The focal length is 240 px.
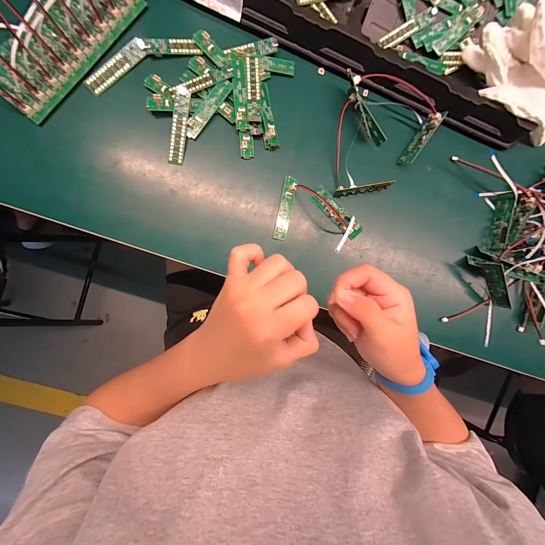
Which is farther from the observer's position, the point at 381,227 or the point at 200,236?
the point at 381,227

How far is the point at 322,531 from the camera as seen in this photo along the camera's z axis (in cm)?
16.8

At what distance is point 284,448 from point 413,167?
0.381m

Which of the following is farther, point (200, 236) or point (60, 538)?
point (200, 236)

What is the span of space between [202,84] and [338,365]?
0.392 metres

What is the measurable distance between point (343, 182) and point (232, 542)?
0.361m

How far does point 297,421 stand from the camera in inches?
8.88

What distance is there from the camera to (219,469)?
0.586 feet

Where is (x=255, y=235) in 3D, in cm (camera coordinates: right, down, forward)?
(-2.3, -5.0, 32.0)

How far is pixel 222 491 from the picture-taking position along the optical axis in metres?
0.171

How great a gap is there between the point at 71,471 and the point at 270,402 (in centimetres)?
17.0

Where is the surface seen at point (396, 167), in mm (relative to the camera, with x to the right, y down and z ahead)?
(177, -149, 339)

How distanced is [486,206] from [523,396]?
0.664 meters

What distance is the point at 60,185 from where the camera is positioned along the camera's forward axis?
294 millimetres

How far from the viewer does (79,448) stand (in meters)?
0.213

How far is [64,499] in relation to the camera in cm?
17.9

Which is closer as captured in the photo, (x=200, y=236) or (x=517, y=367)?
(x=200, y=236)

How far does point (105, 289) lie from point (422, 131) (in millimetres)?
1089

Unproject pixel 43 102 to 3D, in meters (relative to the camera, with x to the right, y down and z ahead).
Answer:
(-0.268, -0.199, 0.279)

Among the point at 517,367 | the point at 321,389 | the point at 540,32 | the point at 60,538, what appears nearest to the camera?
the point at 60,538

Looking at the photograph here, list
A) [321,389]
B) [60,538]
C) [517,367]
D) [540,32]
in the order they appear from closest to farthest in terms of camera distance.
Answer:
[60,538]
[321,389]
[540,32]
[517,367]

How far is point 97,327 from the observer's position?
0.965 m

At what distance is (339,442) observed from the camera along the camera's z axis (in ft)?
0.686
